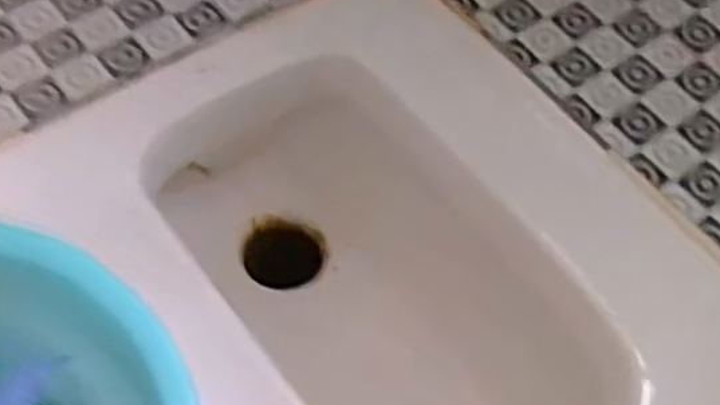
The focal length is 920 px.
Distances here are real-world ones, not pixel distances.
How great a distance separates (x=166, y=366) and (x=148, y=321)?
0.100 feet

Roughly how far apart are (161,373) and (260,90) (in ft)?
1.058

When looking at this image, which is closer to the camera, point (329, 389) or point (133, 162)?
point (133, 162)

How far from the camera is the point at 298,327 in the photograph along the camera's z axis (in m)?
0.847

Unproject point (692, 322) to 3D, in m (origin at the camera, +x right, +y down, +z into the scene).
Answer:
(0.236, 0.085, 0.639)

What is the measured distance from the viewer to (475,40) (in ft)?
2.530

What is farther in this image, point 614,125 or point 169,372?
point 614,125

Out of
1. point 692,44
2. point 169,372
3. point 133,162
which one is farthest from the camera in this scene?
point 692,44

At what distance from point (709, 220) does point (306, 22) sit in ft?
1.197

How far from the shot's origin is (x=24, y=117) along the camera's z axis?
0.712 meters

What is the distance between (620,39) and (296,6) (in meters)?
0.273

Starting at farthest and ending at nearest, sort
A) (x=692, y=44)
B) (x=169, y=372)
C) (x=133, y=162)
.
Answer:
(x=692, y=44) → (x=133, y=162) → (x=169, y=372)

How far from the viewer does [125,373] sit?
51.3 centimetres

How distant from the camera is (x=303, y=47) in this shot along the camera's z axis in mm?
774

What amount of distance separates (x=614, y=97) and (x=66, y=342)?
18.09 inches

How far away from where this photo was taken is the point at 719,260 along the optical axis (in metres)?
0.654

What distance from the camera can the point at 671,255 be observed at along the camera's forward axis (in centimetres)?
66.6

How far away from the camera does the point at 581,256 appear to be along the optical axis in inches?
26.94

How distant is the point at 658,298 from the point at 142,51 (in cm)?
44.6

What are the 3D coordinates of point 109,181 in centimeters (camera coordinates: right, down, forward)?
(-18.3, -1.4, 67.8)

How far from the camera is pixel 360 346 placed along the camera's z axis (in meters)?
0.819

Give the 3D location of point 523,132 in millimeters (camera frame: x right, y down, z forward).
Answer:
(129, -55, 727)

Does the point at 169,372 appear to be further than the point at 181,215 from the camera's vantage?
No
